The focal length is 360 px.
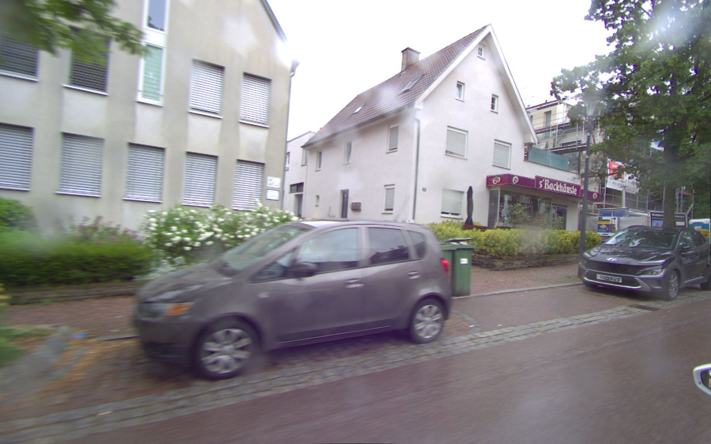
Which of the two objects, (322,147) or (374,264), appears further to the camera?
(322,147)

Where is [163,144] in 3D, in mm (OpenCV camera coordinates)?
(-5768, -2293, 10825)

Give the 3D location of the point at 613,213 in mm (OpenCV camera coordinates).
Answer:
(13687, -567, 19594)

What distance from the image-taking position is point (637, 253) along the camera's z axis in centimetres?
805

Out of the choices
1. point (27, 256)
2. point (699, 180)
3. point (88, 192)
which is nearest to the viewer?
point (27, 256)

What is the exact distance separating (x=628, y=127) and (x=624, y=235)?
4.95 meters

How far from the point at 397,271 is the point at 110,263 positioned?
5571 millimetres

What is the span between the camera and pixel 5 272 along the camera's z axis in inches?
236

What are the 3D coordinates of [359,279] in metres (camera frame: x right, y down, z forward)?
(0.02, 0.62, 4.27)

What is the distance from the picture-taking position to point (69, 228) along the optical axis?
8659 millimetres

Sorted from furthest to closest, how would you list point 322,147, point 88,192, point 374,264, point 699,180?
point 322,147 → point 699,180 → point 88,192 → point 374,264

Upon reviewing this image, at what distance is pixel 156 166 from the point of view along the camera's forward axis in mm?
10903

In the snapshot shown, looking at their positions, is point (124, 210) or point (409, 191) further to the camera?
point (409, 191)

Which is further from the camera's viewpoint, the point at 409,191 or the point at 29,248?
the point at 409,191

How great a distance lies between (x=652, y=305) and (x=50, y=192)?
14228 millimetres

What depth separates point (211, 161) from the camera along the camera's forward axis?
38.2 ft

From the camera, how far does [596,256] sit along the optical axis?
28.0 ft

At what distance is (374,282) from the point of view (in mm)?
4242

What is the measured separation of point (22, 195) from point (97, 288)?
526 centimetres

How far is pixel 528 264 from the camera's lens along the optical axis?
12.5 metres

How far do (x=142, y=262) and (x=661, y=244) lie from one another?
35.4ft

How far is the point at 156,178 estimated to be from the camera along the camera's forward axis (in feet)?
35.7

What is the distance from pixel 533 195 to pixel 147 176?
18002 mm
